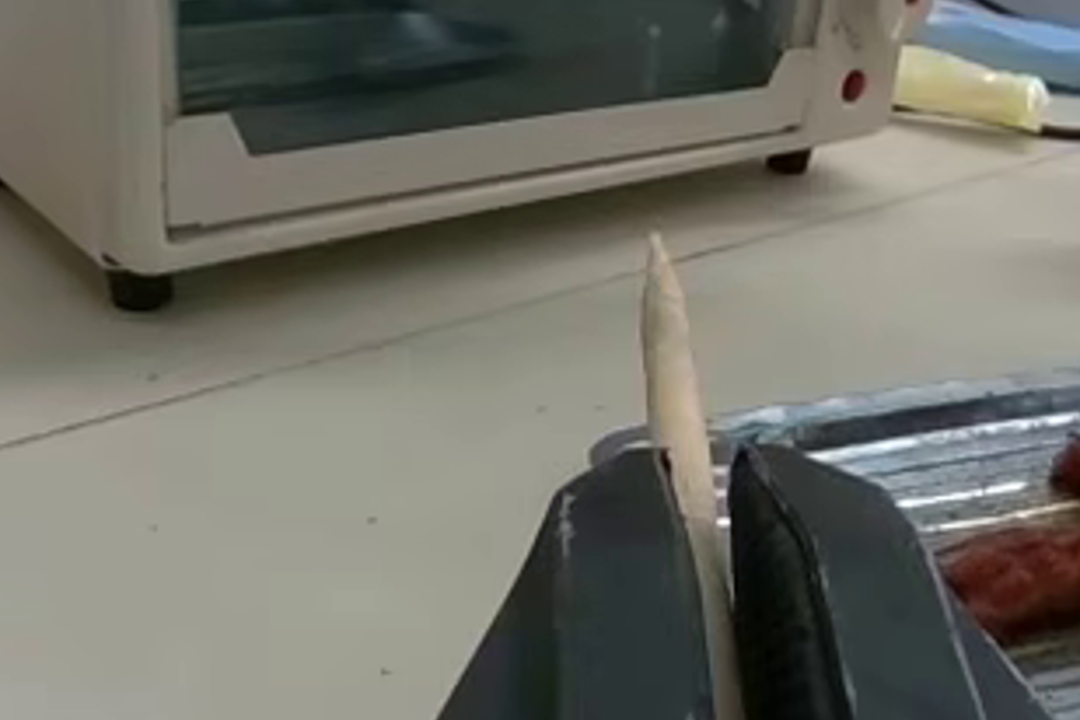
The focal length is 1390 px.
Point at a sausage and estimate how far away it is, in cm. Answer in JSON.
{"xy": [1029, 581], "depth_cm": 28.6}
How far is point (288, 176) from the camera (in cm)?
40.3
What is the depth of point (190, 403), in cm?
36.1
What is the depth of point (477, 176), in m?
0.445
